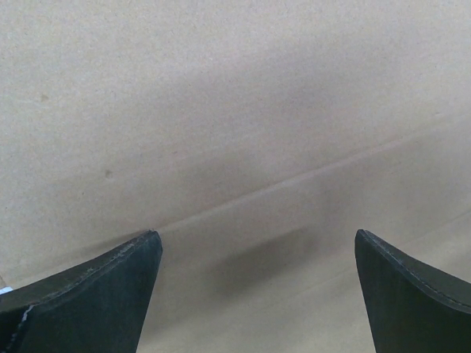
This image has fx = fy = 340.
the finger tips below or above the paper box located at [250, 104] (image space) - Below
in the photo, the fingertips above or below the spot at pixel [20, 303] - Above
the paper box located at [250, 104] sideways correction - Left: 0.2 cm
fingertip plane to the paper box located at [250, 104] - 4.9 cm
